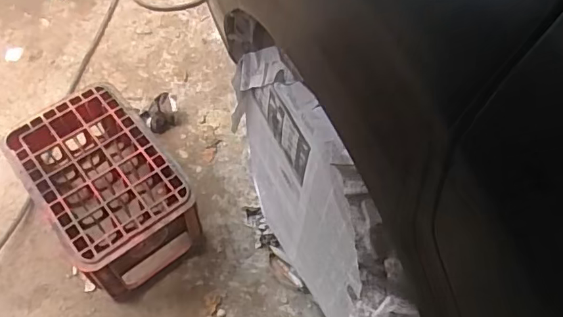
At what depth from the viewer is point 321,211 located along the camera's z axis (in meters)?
0.778

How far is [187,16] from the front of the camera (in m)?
1.544

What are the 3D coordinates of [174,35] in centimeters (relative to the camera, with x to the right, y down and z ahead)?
(-33.7, -38.7, 151.2)

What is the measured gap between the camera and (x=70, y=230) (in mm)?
926

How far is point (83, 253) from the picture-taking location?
915 millimetres

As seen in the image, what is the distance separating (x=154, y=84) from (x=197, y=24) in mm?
247

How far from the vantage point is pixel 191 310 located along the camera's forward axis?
1113 mm

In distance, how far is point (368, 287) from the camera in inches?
25.92

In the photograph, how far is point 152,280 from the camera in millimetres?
1132

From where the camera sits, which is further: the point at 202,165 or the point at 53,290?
the point at 202,165

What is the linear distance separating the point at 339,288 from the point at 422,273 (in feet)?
1.128

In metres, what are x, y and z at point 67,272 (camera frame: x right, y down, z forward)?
(-0.502, 0.266, 1.128)

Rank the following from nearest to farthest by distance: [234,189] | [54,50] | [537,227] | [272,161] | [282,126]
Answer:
[537,227]
[282,126]
[272,161]
[234,189]
[54,50]

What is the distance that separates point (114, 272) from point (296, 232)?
38.9cm

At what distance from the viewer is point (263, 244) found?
3.892 ft

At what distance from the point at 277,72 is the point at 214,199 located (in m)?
0.545

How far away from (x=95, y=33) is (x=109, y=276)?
0.904 m

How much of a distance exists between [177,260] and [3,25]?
3.330 feet

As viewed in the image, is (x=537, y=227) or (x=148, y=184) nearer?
(x=537, y=227)

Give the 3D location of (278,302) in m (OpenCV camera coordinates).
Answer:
(-0.007, 0.330, 1.127)

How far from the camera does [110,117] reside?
107.8 cm

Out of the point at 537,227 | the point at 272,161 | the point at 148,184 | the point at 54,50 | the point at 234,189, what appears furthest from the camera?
the point at 54,50
